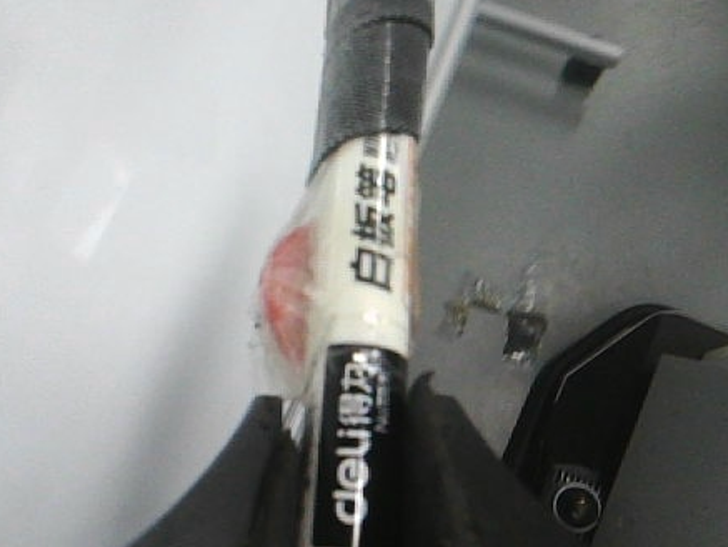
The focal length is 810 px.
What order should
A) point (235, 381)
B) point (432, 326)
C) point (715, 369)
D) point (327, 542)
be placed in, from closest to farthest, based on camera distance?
point (327, 542) → point (235, 381) → point (715, 369) → point (432, 326)

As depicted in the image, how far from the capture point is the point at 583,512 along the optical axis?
2.843 feet

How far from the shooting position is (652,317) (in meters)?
0.99

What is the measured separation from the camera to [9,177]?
0.27 metres

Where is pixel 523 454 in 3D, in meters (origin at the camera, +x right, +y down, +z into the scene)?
(0.197, 0.223, 1.011)

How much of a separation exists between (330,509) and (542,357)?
1024 mm

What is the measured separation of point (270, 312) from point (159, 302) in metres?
0.20

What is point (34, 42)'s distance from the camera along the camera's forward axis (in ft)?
0.86

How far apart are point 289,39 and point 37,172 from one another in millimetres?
127

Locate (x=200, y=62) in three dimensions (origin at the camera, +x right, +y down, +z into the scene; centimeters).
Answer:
(-6.3, -8.1, 31.5)

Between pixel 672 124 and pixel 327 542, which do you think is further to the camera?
pixel 672 124

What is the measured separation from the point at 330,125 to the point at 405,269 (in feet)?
0.10

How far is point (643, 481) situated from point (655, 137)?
550mm

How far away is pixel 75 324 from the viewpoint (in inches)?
11.68

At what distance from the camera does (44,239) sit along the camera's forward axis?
0.917 feet

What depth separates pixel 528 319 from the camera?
1.11 meters

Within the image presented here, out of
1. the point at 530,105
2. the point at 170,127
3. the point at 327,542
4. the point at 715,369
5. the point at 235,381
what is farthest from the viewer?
the point at 530,105

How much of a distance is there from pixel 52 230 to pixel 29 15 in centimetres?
7.0

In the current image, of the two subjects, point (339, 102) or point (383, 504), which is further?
point (339, 102)

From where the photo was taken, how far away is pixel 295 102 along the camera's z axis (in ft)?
1.18

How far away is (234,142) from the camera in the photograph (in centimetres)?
33.7

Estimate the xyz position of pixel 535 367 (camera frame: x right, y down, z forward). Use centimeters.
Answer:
(23.0, 12.6, 109.7)

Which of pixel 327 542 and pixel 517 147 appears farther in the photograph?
pixel 517 147
